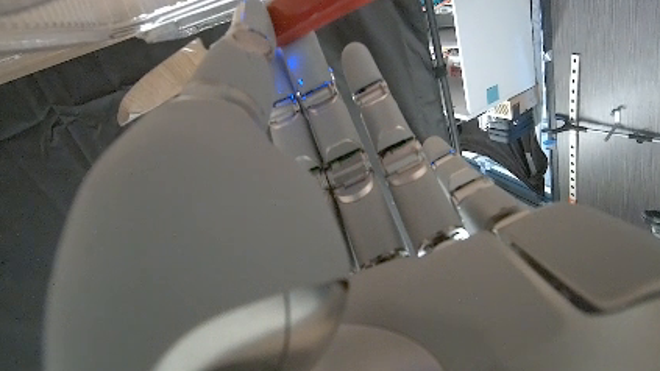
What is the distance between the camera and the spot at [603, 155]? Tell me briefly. Maybe 1.62 metres.
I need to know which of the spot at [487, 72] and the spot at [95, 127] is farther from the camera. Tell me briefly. The spot at [487, 72], it's more distant.
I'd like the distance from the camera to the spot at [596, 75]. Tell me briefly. It's roughly 1.47 metres from the lens.
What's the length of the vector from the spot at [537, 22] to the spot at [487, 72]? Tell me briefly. Around 0.31 metres, point to point.
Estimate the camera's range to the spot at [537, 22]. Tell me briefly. I'd say 1.62 metres.
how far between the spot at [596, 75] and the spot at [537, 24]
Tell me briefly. approx 0.35 metres
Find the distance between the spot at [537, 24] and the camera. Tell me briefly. 1.62 metres or so.
